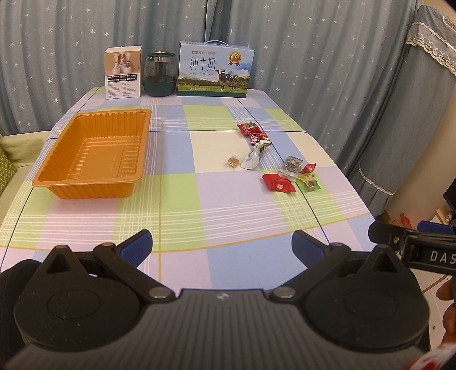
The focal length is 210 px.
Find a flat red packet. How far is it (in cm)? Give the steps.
Position in the image: (278, 182)
Endpoints: (263, 180), (292, 185)
Size in the image = √((292 − 263)² + (185 − 180)²) = 29 px
Real size ≈ 6.2 cm
Distance from the camera = focal length × real size ÷ size in the image = 210 × 6.2 ÷ 29 = 44.9 cm
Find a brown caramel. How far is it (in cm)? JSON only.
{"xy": [232, 162], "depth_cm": 46.6}
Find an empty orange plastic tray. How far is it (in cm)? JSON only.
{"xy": [70, 181], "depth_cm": 28.1}
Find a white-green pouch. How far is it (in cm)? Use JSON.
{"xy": [252, 159], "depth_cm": 47.4}
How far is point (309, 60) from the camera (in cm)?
95.7
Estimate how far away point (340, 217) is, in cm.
39.4
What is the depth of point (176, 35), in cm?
73.2
